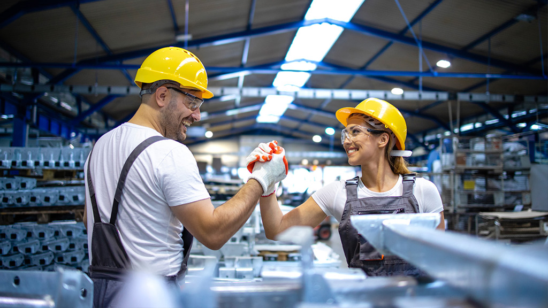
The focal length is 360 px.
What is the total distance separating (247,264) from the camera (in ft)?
15.8

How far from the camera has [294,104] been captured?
19.6 meters

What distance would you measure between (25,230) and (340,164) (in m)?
25.6

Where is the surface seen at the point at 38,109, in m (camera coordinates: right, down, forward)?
(-7.03, -1.34, 10.82)

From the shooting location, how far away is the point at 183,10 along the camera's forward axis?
8266mm

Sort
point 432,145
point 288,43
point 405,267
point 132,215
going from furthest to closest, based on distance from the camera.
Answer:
1. point 432,145
2. point 288,43
3. point 405,267
4. point 132,215

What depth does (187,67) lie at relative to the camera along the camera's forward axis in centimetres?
202

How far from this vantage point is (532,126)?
13.0 meters

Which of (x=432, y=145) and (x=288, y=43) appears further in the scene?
(x=432, y=145)

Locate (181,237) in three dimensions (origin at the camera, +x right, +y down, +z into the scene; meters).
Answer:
(-0.47, 0.43, 1.84)

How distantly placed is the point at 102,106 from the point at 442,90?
40.5 feet

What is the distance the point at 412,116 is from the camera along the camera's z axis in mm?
18203

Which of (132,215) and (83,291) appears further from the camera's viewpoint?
(132,215)

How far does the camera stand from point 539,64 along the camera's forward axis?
1045cm

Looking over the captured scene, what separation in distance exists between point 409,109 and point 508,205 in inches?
345

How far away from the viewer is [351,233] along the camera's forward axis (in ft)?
7.24

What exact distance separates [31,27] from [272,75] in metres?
9.52

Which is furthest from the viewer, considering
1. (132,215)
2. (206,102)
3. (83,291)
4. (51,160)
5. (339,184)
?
(206,102)

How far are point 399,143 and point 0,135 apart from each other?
1436 cm

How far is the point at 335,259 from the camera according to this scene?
5.34 meters

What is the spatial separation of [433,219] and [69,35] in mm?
9132

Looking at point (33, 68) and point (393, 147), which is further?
point (33, 68)

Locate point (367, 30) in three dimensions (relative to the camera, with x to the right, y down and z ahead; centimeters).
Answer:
(266, -349, 1024)
